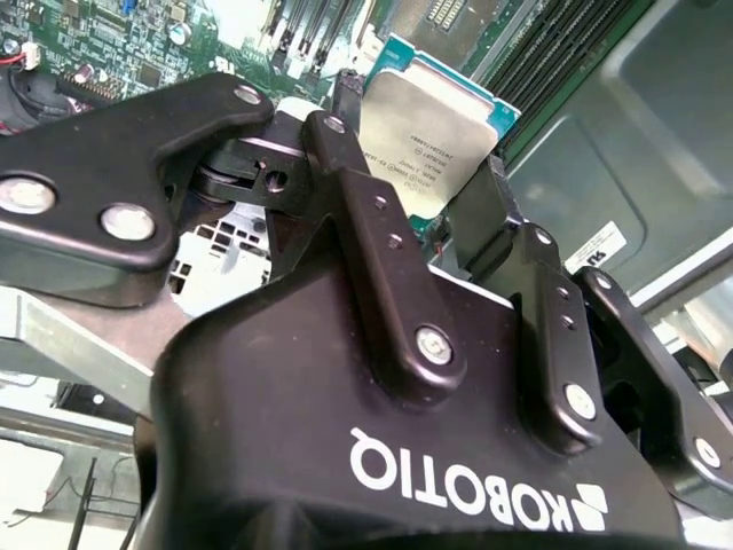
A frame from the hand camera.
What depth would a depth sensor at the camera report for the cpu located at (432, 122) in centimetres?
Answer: 12.7
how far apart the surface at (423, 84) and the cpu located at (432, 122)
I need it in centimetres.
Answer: 1.0
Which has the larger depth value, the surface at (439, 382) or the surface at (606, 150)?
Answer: surface at (606, 150)
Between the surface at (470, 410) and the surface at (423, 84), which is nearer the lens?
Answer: surface at (470, 410)
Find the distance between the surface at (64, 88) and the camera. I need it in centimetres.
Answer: 26.7
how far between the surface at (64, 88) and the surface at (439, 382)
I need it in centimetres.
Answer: 30.7
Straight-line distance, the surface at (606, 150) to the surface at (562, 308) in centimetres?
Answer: 17.7
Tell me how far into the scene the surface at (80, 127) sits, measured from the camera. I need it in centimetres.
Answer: 6.7
